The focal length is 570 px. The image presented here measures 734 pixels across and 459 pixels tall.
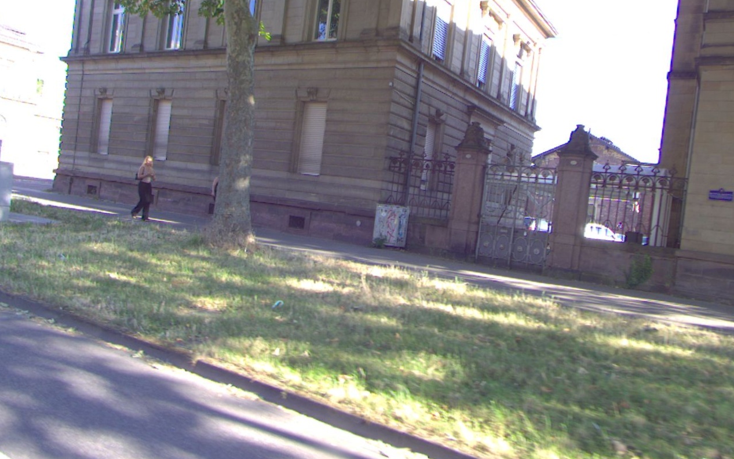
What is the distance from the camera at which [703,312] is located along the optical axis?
9.77 metres

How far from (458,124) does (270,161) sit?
6349 mm

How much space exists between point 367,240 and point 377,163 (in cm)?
206

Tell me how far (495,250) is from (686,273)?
13.8 ft

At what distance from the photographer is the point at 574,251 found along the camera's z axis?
42.2ft

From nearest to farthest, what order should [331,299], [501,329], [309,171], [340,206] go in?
[501,329]
[331,299]
[340,206]
[309,171]

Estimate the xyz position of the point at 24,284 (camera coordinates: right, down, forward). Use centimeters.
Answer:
(-398, 61, 675)

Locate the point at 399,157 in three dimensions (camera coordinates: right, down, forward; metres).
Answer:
(0.92, -1.95, 16.02)

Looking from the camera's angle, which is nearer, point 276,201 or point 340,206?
point 340,206

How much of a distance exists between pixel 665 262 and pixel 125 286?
10385mm

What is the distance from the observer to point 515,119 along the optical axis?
926 inches

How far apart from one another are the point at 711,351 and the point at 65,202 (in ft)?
63.6

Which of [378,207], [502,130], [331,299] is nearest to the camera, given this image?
[331,299]

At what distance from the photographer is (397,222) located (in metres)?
14.8

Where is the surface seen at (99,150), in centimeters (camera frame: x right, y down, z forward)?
(-1067, -305, 2304)

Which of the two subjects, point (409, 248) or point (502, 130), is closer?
point (409, 248)

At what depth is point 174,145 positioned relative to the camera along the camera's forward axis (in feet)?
66.2

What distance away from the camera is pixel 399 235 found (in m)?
14.8

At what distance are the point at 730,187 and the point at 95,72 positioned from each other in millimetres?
21986

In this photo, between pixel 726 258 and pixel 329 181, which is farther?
pixel 329 181

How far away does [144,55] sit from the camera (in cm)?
2079

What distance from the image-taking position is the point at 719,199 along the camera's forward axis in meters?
11.3

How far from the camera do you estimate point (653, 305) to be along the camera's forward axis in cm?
1000
